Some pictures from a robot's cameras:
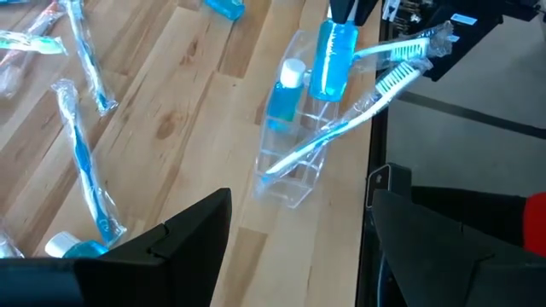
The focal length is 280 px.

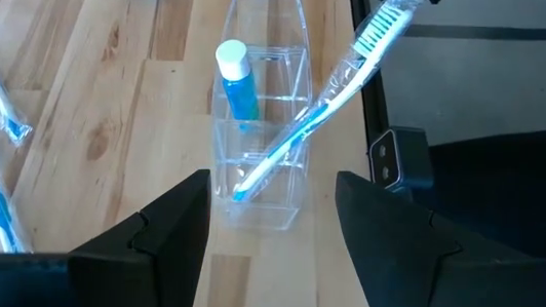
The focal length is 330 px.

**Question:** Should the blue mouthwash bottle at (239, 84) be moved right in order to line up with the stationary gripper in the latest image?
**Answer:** Yes

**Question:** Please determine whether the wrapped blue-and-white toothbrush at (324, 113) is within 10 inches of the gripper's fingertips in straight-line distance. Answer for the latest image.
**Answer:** Yes

